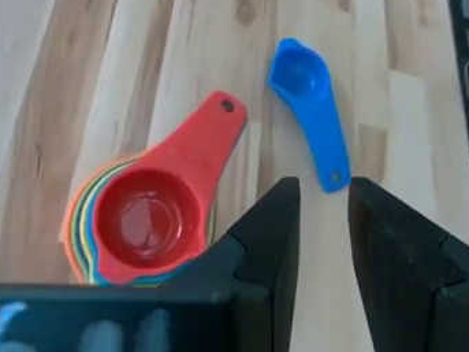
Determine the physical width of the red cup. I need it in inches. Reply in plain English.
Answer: Around 2.2 inches, I'd say.
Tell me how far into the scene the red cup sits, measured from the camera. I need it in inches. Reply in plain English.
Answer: 10.4 inches from the camera.
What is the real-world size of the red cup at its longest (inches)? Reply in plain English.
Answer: Probably 3.9 inches.
